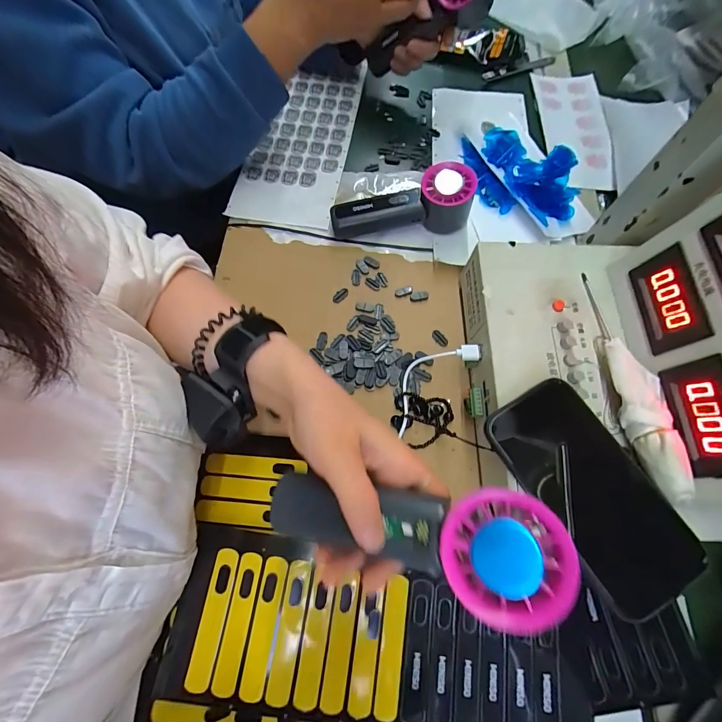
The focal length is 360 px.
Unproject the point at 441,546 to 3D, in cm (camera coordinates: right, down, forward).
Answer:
(3.9, 8.9, 17.2)

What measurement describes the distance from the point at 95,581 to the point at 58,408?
0.089 meters

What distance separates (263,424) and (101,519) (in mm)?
158

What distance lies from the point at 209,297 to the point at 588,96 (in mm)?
586

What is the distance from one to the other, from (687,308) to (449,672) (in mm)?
324

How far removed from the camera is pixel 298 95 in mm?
504

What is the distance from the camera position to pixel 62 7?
31.2 centimetres

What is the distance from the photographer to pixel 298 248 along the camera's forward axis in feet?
1.376

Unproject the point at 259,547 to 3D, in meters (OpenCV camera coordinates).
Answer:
(-0.080, 0.148, 0.285)

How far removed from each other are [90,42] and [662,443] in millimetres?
584

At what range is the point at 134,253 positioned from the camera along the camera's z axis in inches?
10.79

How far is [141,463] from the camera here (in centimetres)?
20.5

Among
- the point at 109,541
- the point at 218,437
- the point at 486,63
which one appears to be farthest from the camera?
the point at 486,63

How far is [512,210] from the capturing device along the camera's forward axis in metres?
0.420

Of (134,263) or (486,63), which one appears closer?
(134,263)

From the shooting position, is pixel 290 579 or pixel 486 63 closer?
pixel 290 579

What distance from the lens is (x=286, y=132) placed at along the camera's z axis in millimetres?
480

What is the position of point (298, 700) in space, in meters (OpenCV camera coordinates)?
(-0.044, 0.243, 0.256)

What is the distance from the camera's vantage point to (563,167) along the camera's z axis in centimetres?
39.4

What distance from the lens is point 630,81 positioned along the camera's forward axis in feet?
1.714

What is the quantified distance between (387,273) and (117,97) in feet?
1.021

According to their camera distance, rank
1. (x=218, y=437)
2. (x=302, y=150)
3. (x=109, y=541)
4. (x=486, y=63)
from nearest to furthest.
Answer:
(x=109, y=541)
(x=218, y=437)
(x=302, y=150)
(x=486, y=63)

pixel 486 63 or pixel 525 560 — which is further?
pixel 486 63
